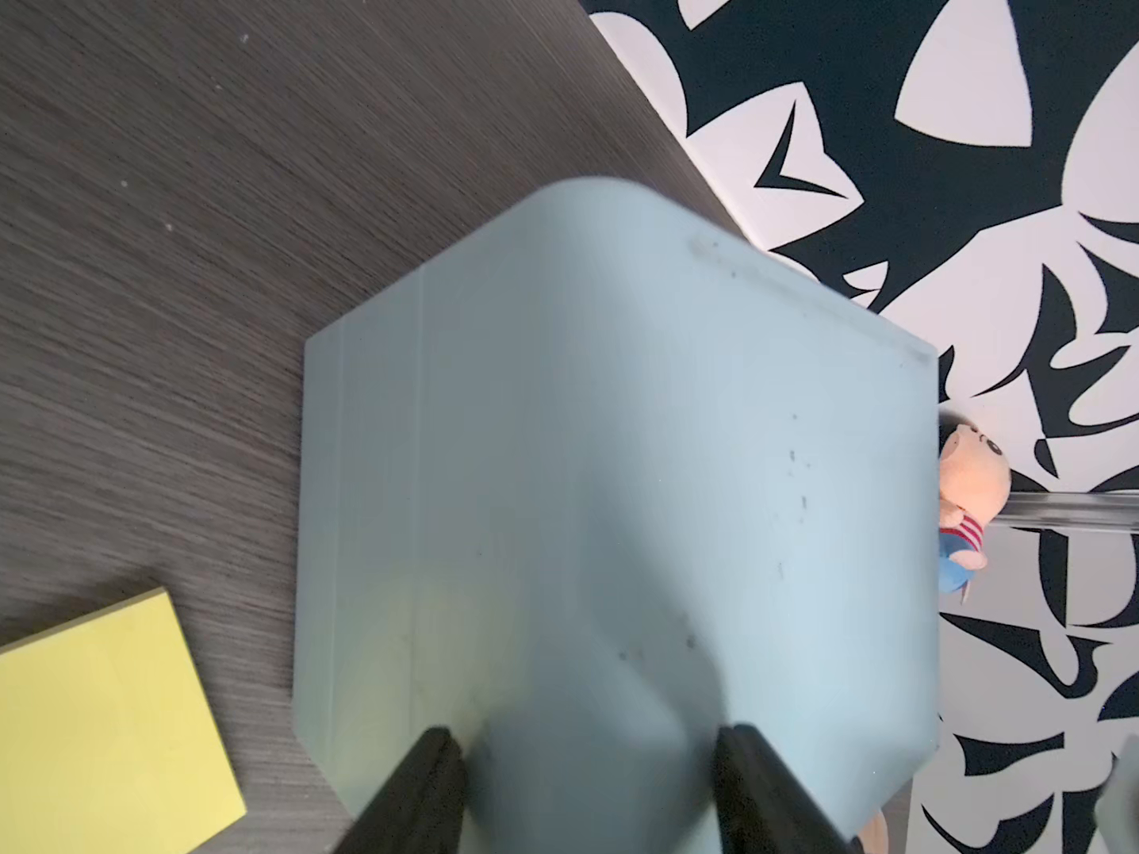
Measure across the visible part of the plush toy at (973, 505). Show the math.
True span ≈ 14.5 cm
Edges: (973, 574), (975, 427)
Apparent span = √((975 - 973)² + (574 - 427)²) = 147 px
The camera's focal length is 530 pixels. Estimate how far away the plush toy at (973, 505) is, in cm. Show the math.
Depth = focal length · true span / apparent span = 530 · 14.5 / 147 = 52.3 cm
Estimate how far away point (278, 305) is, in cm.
19.6
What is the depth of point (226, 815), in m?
0.175
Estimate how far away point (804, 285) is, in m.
0.115
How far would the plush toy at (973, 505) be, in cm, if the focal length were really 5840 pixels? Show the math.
Depth = focal length · true span / apparent span = 5840 · 14.5 / 147 = 576.1 cm
